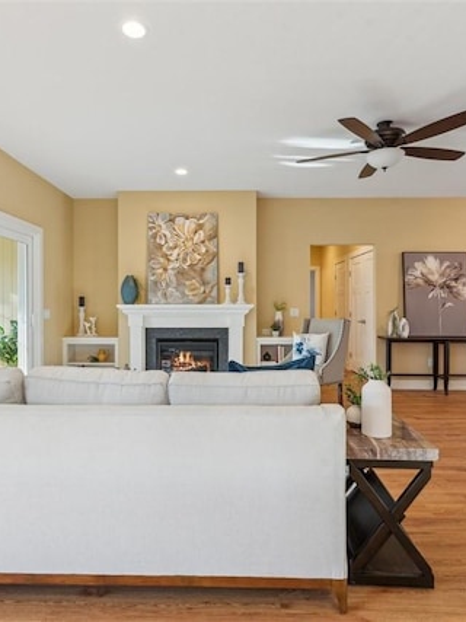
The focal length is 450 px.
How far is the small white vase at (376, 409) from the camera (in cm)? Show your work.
Edges: (377, 379), (377, 439)
Real size ≈ 25.4 cm
Size in pixels = 439 - 379 = 60 px
Depth = focal length * real size / size in pixels = 450 * 25.4 / 60 = 190.5 cm
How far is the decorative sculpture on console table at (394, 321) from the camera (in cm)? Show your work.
Edges: (395, 306), (392, 336)
Real size ≈ 40.0 cm
Size in pixels = sqrt((395 - 392)^2 + (336 - 306)^2) = 30 px
Depth = focal length * real size / size in pixels = 450 * 40.0 / 30 = 600.0 cm
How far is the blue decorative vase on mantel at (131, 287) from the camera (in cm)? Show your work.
Edges: (129, 274), (129, 304)
Real size ≈ 37.6 cm
Size in pixels = 304 - 274 = 30 px
Depth = focal length * real size / size in pixels = 450 * 37.6 / 30 = 564.0 cm
